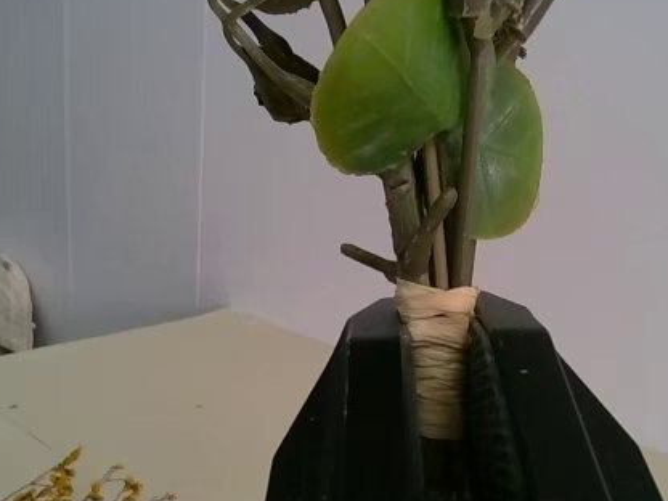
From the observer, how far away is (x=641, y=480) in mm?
60

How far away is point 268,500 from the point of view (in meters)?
0.06

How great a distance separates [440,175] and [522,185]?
0.01m

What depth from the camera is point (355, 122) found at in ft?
0.28

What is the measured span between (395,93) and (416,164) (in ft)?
0.04

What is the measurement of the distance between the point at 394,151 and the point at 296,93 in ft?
0.08

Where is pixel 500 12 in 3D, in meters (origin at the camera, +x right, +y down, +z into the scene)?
(0.023, -0.034, 0.089)

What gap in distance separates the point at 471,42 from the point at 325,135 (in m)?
0.02

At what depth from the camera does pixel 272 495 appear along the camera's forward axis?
64 millimetres

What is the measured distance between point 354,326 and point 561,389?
0.089 ft

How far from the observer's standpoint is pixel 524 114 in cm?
9.4

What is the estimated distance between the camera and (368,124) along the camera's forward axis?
8.4 cm

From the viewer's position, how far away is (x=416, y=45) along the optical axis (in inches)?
3.26

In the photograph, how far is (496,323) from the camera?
0.261ft

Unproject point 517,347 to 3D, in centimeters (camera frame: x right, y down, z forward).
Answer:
(2.2, 1.2, 7.4)

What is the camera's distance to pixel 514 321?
0.08 m

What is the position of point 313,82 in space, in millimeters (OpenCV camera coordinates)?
(-3, -27, 104)

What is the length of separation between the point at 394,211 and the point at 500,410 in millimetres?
34
